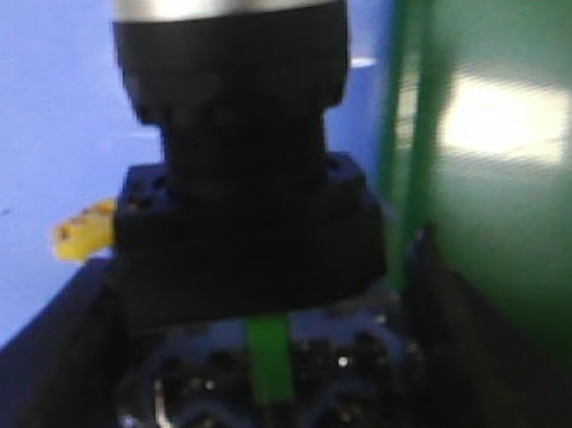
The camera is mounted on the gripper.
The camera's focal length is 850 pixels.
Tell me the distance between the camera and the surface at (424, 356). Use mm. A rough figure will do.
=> roughly 114 millimetres
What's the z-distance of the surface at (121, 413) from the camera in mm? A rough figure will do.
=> roughly 115 millimetres
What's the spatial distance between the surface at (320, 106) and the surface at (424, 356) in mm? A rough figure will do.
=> roughly 36 millimetres
